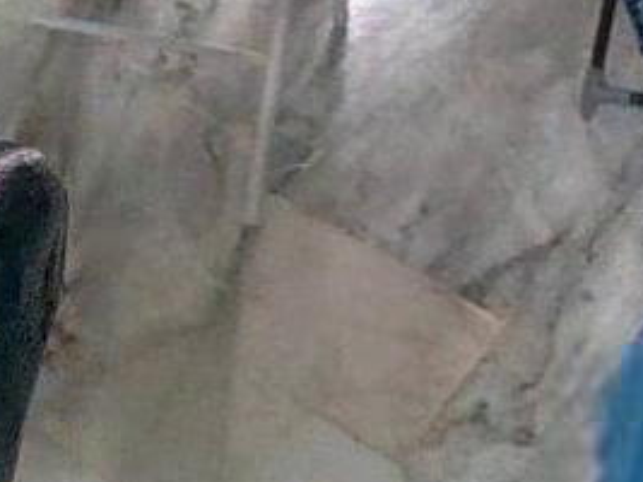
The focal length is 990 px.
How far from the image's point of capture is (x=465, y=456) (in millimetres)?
923

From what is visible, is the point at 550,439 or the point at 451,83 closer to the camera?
the point at 550,439

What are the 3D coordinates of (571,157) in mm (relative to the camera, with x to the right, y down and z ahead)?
(306, -102, 1189)

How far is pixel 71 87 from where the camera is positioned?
50.04 inches

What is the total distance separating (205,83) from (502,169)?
1.317 feet

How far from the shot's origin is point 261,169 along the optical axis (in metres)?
1.082

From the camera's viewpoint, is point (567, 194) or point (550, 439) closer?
point (550, 439)

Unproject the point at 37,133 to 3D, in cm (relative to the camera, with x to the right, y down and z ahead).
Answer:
(-35.0, -13.3, 120.8)

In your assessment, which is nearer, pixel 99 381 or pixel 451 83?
pixel 99 381

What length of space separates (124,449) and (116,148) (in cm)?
41.2

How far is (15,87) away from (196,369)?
516 millimetres

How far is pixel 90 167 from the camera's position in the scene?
1.169m

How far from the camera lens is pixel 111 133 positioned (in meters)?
1.209

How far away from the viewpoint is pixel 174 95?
1.261 metres

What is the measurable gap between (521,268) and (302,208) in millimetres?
254

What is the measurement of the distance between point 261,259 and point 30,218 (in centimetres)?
98.7

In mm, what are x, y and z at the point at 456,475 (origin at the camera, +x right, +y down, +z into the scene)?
(123, 211, 911)

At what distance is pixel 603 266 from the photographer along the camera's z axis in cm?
107.3

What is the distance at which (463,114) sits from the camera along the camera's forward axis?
1239mm

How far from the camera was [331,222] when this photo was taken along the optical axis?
3.643ft

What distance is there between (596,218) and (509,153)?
13.6 centimetres
